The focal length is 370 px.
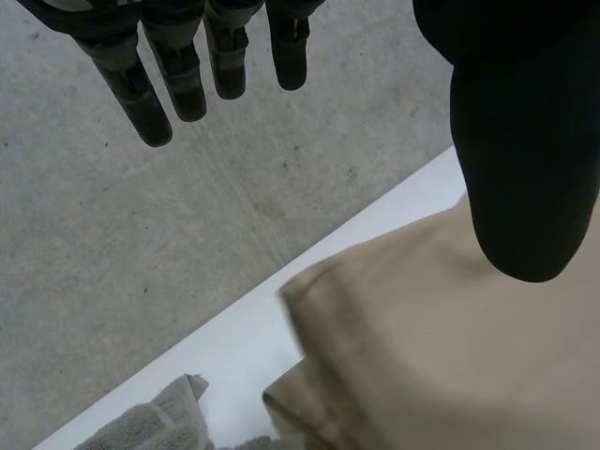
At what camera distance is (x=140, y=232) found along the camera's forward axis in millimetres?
570

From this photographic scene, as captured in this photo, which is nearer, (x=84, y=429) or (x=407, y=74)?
(x=84, y=429)

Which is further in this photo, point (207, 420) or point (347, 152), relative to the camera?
point (347, 152)

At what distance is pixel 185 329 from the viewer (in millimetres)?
594

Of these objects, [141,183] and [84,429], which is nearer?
[84,429]

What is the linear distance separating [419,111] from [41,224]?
2.354 ft

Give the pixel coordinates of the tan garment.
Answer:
(423,367)

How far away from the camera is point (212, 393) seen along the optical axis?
371 mm

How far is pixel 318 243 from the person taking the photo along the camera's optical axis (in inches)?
26.93

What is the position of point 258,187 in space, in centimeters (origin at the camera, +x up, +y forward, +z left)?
(7.0, 64.4, 7.4)

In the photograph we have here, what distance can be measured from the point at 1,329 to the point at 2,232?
134mm

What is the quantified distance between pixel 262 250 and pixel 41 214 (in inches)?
13.13

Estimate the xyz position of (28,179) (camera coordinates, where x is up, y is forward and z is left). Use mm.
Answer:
(69, 513, 383)

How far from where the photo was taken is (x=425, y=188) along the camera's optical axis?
62.1 cm

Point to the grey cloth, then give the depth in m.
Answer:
(149,427), 0.296 m

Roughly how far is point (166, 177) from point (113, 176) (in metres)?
0.075

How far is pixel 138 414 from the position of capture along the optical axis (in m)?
0.309

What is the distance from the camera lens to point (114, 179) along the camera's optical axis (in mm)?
556

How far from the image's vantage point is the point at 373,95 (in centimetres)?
73.7
